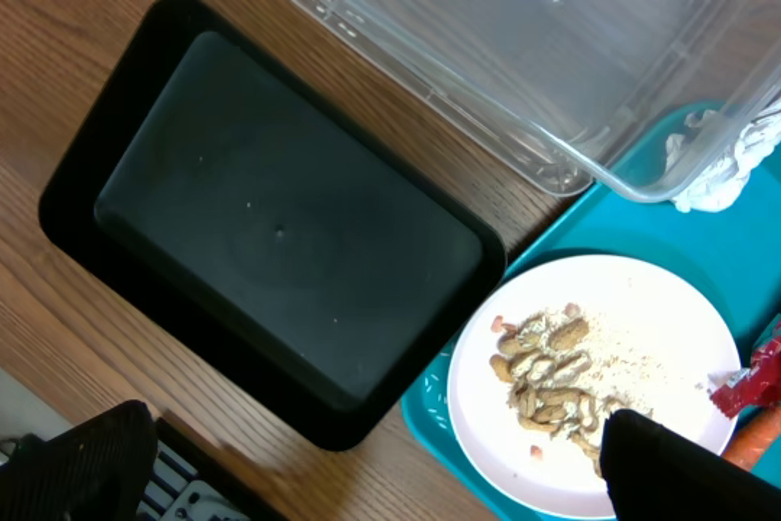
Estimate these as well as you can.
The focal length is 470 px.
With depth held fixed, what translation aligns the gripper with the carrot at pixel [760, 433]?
Roughly 9.9 inches right and 6.4 inches down.
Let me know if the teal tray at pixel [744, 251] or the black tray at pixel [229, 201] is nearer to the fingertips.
My pick is the black tray.
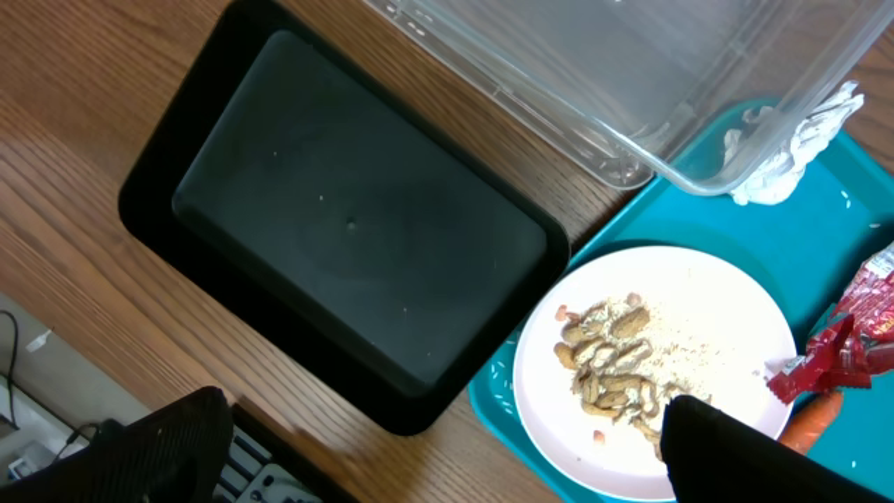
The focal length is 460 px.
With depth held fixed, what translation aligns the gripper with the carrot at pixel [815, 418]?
Roughly 9.9 inches right and 6.5 inches down.
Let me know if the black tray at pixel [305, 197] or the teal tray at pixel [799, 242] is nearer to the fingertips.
My pick is the black tray.
